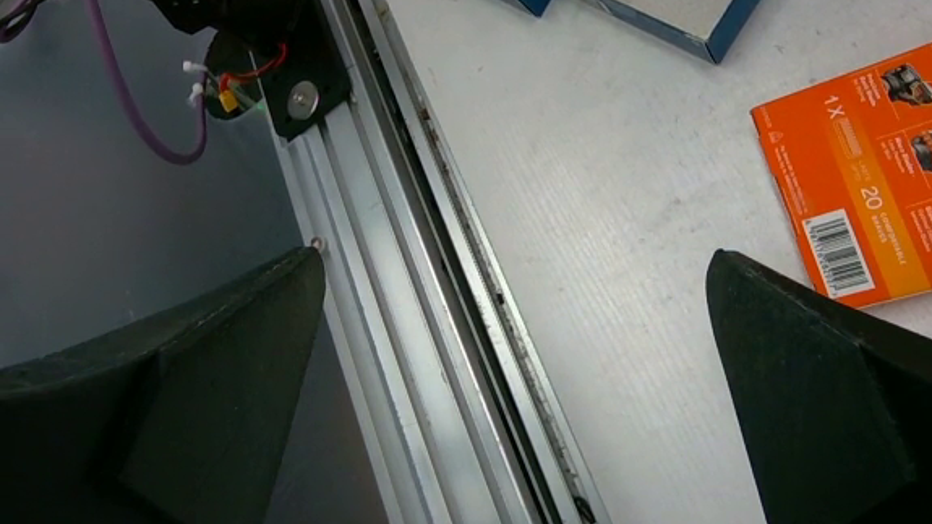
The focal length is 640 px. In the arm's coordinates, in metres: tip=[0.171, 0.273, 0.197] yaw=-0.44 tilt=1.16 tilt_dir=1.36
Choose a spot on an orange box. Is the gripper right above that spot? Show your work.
Orange box: pixel (902, 161)
Where the gripper would land: (691, 292)
Gap right in the image ≈ 0.096 m
Gap up in the image ≈ 0.050 m
Image right, in the arm's axes = (cos(yaw), sin(yaw)) = (cos(-0.44), sin(-0.44)) = (0.905, -0.426)
Image up, in the arm's axes = (-sin(yaw), cos(yaw)) = (0.426, 0.905)
Move = gap right × image right + gap up × image up = 0.096 × (0.905, -0.426) + 0.050 × (0.426, 0.905) = (0.108, 0.004) m
New position = tip + move = (0.171, 0.273) + (0.108, 0.004) = (0.279, 0.277) m
Distance to move = √(0.108² + 0.004²) = 0.108 m
Lined up (within 0.02 m)? 0.108 ≥ 0.02, so no
